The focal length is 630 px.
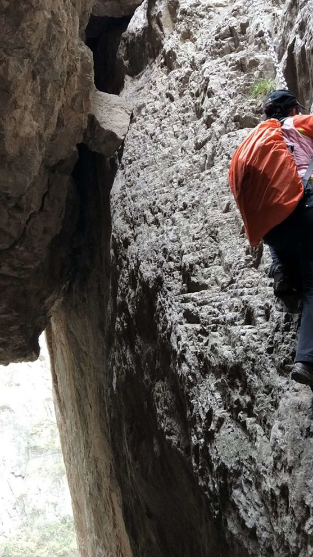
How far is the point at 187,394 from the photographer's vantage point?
3.92 metres

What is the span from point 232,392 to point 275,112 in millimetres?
1518

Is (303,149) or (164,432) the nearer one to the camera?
(303,149)

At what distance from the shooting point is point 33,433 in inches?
952

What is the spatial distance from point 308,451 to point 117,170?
12.7 feet

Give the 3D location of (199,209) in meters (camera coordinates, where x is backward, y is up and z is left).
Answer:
(-4.41, 0.48, -0.30)

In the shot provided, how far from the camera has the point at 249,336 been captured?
11.1 ft

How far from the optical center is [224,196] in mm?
4231

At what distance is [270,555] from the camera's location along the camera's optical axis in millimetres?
2977

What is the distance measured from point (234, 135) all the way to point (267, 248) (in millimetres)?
1115

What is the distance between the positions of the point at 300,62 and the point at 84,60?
93.6 inches

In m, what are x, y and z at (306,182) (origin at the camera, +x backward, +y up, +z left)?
(-2.95, 0.45, -0.71)

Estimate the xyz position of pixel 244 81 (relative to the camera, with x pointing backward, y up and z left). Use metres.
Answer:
(-4.56, 1.41, -0.63)

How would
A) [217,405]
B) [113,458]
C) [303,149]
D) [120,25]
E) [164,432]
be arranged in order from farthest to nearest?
[120,25] > [113,458] > [164,432] > [217,405] > [303,149]

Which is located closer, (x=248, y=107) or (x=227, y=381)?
(x=227, y=381)

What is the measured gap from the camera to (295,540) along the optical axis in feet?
8.95

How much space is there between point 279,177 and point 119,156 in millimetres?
3354

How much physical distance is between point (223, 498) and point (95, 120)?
12.8ft

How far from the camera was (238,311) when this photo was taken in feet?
11.9

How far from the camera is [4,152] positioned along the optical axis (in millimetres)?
5257

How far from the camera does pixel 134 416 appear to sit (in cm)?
511

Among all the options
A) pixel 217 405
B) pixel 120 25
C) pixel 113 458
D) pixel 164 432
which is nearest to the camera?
pixel 217 405

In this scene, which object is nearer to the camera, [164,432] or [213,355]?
[213,355]
